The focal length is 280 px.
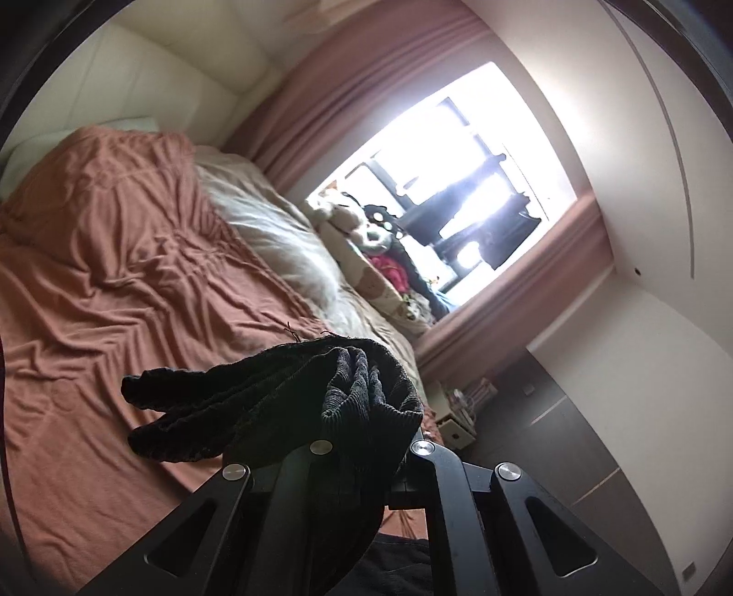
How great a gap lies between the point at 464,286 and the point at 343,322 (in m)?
1.831

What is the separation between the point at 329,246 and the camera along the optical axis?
1.664 metres

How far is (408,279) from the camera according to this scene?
2.023 meters

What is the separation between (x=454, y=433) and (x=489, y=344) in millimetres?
683

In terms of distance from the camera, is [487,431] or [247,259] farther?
[487,431]

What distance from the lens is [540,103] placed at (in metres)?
1.144

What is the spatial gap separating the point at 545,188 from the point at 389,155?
1.345 m

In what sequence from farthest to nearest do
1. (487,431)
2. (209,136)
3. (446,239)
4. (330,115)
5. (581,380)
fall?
(446,239)
(487,431)
(581,380)
(330,115)
(209,136)

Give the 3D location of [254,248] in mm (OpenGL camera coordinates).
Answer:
(-403, 242, -924)

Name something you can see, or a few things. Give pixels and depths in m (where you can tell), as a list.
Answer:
- bed (83,349)
- beige duvet (284,239): 1.073 m

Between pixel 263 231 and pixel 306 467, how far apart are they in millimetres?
1052

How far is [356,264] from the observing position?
5.732ft

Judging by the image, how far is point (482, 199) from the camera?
207.7cm

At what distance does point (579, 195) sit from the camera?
4.953 feet

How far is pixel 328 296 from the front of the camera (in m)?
1.191

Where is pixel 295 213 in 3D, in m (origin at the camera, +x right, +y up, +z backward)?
(-0.371, 0.523, -1.339)

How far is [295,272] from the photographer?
1.034 meters

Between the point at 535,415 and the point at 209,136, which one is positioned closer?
the point at 209,136
